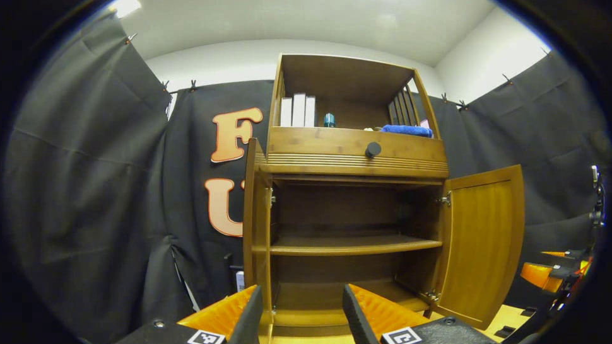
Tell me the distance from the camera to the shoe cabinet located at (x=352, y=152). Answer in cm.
54.3 cm
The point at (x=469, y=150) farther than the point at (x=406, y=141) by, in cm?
48.2 cm
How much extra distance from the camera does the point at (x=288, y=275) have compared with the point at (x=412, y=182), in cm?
24.3 cm
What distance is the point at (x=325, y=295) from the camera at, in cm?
67.5 cm
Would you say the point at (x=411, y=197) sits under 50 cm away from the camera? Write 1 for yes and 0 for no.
0
